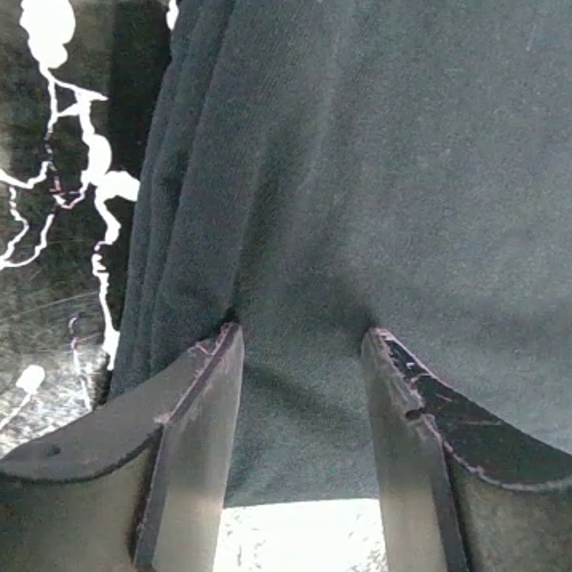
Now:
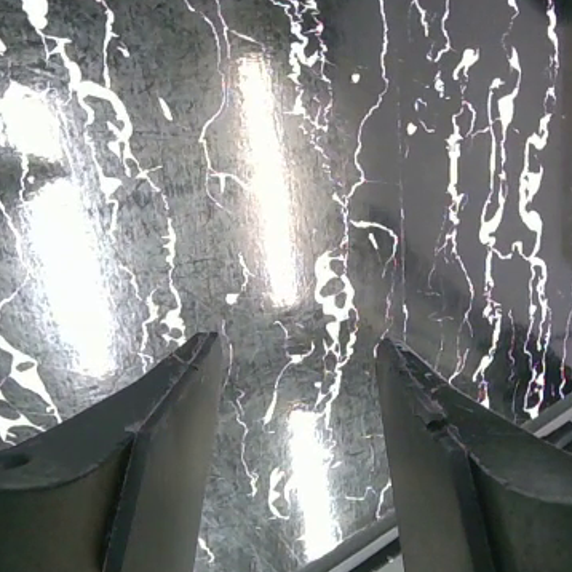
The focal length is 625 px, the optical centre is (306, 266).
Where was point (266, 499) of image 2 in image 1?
out of view
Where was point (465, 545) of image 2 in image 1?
on the gripper
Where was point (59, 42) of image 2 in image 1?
[82, 97]
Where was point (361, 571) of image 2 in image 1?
out of view
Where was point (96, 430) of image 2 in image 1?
on the gripper
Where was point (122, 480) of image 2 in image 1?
on the gripper
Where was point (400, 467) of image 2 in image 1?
on the gripper
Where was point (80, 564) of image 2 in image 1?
on the gripper
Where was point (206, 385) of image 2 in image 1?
on the gripper
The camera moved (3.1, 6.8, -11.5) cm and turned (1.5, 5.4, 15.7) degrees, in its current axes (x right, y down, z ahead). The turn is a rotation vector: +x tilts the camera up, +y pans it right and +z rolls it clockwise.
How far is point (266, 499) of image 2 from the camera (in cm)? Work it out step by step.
Same point in image 1: out of view, so can't triangulate
Depth by eye ≈ 35.6 cm
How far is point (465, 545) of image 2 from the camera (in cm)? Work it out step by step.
Same point in image 1: it moves with the camera, so can't triangulate
Depth by eye ≈ 7.3 cm
